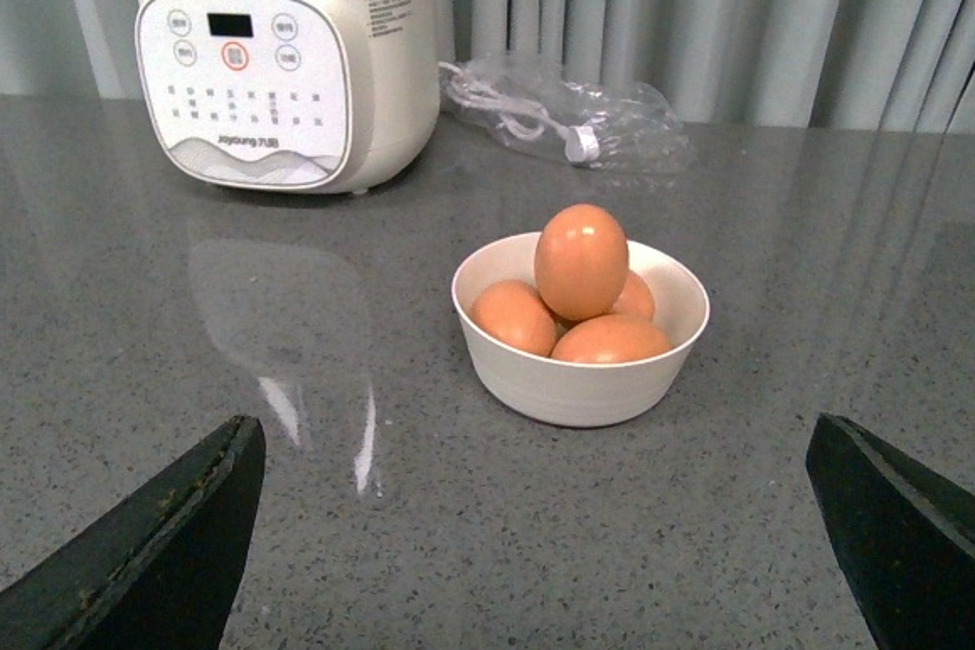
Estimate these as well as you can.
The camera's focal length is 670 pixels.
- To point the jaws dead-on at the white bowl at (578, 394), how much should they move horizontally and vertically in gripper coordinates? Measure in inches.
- Go 1.5 inches to the right and 4.4 inches down.
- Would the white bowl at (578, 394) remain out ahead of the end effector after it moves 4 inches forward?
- yes
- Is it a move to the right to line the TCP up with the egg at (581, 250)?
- yes
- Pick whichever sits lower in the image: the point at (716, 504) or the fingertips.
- In the image, the point at (716, 504) appears lower than the fingertips.
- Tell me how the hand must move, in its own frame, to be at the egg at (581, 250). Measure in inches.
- The fingertips will meet the egg at (581, 250) after a gripper-frame move of 1.6 inches to the right, 2.5 inches down and 7.3 inches forward.
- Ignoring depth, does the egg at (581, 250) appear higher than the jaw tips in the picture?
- Yes.
